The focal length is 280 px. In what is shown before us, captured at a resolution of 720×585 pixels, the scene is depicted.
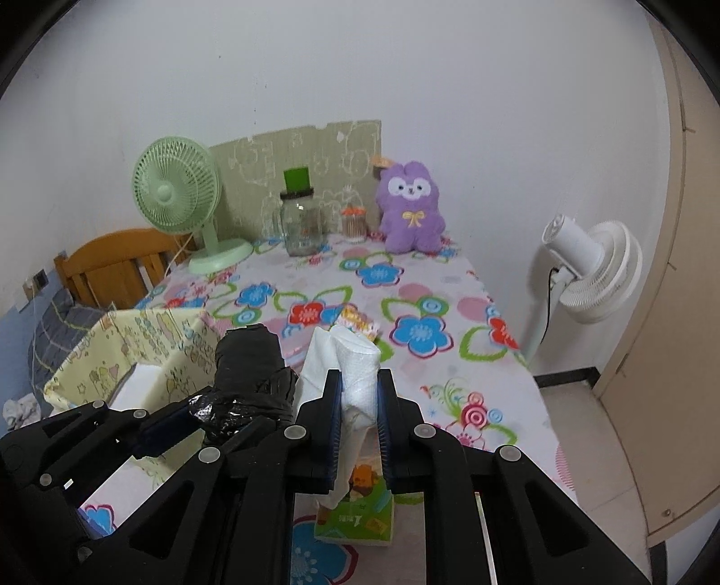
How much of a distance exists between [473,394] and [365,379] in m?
0.196

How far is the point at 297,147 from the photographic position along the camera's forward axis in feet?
1.881

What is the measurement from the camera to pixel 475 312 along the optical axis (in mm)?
376

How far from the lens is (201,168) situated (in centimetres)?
41.2

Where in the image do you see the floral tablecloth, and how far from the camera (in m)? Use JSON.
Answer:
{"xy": [405, 288], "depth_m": 0.443}

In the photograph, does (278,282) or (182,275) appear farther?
(182,275)

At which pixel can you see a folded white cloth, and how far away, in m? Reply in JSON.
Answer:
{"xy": [348, 364], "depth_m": 0.122}

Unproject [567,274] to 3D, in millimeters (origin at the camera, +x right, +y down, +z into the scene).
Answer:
(519, -83, 537)

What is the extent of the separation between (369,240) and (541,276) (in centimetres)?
55.7

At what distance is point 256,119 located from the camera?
527mm

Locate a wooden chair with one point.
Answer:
(112,261)

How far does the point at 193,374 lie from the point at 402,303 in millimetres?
297

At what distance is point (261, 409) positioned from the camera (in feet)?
0.404

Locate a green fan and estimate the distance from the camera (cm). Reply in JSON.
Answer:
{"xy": [180, 198], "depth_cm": 42.4}

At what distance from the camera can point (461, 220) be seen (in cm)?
65.5

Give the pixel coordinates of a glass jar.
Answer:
(301,225)

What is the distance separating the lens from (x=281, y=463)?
66mm

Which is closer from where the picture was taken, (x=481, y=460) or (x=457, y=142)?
(x=481, y=460)

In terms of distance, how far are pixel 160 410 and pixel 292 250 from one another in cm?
50.7

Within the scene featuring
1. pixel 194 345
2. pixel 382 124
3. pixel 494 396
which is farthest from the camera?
pixel 382 124

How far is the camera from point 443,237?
61.6cm

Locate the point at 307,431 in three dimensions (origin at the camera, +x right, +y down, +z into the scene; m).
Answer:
(-0.016, 0.039, 0.080)

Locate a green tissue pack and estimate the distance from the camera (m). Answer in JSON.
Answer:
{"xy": [360, 513], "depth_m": 0.154}
